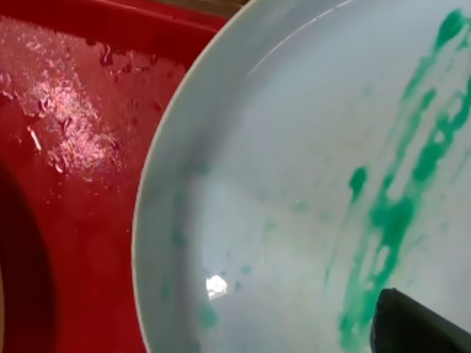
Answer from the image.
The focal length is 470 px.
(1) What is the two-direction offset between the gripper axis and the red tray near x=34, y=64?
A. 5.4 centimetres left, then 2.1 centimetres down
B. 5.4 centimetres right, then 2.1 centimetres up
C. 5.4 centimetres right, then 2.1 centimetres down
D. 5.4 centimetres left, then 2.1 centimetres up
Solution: D.
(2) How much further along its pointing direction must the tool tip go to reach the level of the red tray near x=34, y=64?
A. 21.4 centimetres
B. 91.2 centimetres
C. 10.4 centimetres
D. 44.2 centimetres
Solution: C.
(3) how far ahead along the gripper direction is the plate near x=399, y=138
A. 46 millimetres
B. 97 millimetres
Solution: A.
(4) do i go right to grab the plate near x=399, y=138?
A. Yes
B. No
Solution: A.
